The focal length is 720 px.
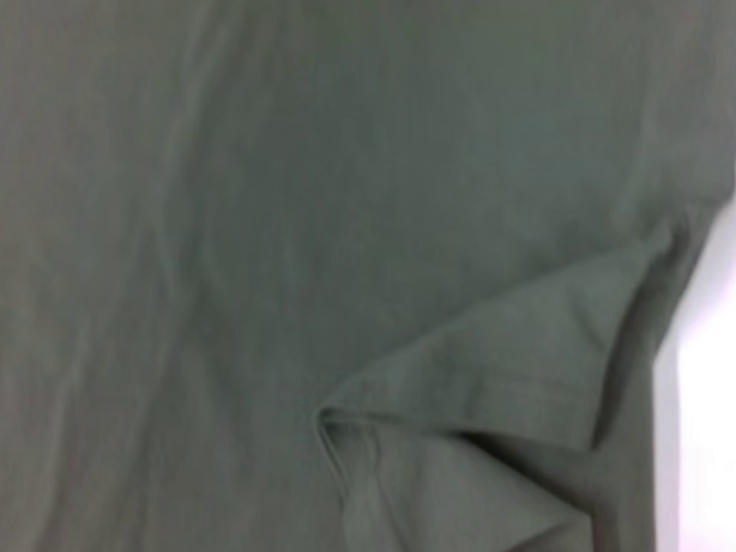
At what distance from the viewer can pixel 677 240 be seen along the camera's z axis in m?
0.26

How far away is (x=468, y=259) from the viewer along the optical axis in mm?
290

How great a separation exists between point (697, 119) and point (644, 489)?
0.463 ft

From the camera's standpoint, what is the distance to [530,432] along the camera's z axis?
0.25 meters

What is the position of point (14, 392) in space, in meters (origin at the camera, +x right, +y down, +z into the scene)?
(-0.162, 0.054, 0.340)

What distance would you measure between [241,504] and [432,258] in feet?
0.40

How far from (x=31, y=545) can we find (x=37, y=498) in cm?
1.9

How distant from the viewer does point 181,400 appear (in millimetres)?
310

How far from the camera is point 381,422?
0.27 meters

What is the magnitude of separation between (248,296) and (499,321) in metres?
0.11

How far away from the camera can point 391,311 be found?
29.3cm

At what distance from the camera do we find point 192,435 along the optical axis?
0.30 metres

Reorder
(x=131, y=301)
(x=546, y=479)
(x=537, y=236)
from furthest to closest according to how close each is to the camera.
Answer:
(x=131, y=301)
(x=537, y=236)
(x=546, y=479)

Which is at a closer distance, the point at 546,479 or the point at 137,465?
the point at 546,479

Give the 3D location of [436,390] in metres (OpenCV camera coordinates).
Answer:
(0.025, 0.042, 0.263)

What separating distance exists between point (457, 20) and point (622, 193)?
117mm

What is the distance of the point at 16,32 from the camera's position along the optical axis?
43.6 cm

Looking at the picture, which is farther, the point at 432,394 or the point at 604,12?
the point at 604,12

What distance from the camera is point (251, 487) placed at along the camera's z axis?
0.940 ft

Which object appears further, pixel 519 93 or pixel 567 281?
pixel 519 93

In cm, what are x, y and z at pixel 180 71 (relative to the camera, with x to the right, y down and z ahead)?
(-9.7, -10.6, 38.1)

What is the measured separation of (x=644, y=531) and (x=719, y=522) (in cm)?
2.3

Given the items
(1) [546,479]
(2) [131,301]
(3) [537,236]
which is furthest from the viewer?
(2) [131,301]
